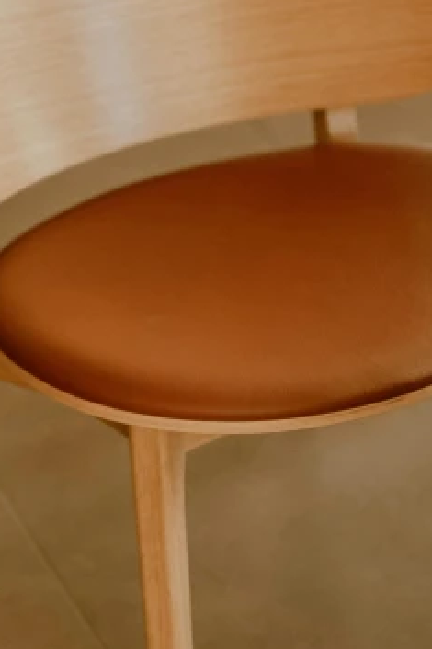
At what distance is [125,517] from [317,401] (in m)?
0.63

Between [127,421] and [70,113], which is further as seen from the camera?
[70,113]

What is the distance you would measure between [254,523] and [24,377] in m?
0.55

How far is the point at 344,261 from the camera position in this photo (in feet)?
4.71

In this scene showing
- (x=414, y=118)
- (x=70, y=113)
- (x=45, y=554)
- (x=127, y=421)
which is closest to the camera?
(x=127, y=421)

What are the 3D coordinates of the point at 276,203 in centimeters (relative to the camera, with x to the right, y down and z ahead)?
(6, -11, 154)

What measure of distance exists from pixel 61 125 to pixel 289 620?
580 millimetres

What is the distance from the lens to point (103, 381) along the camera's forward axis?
4.29 feet

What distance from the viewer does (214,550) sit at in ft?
6.03

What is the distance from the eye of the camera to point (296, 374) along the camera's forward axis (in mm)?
1301

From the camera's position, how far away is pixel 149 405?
1.29 meters

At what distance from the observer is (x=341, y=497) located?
75.3 inches

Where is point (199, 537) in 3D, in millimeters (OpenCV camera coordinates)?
(-19, 240, 1857)

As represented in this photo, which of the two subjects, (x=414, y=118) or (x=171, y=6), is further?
(x=414, y=118)

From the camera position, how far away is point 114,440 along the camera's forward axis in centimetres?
200

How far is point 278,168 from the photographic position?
1.60 meters

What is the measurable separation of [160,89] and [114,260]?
231 mm

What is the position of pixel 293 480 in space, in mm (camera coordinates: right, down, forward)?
(90, 183, 1935)

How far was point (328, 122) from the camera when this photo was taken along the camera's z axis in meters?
1.68

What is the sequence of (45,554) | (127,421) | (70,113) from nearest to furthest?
(127,421) < (70,113) < (45,554)

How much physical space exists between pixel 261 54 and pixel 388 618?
61cm

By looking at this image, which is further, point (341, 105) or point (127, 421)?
point (341, 105)

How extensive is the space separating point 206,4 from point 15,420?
2.10 feet
